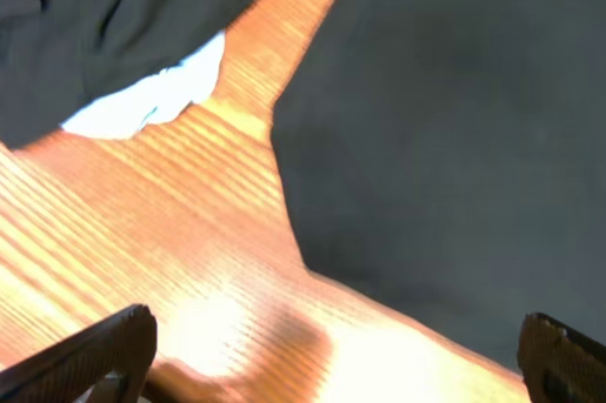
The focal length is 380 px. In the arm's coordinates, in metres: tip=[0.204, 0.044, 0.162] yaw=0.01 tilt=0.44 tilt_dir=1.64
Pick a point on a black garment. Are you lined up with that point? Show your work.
Black garment: at (75, 37)
Going straight down, the gripper lands at: (345, 236)
Error right in the picture ≈ -0.184 m
Error up in the picture ≈ 0.134 m
Picture right, in the arm's axes = (cos(yaw), sin(yaw)) = (cos(0.01), sin(0.01)) = (1.000, 0.010)
Picture up, in the arm's axes = (-sin(yaw), cos(yaw)) = (-0.010, 1.000)
Move = error right * picture right + error up * picture up = -0.184 * (1.000, 0.010) + 0.134 * (-0.010, 1.000) = (-0.185, 0.132) m
Goal = tip + move = (0.204, 0.044) + (-0.185, 0.132) = (0.019, 0.176) m
Length of the move = sqrt((-0.185)^2 + 0.132^2) = 0.227 m
Lined up (within 0.02 m)? 0.227 >= 0.02, so no
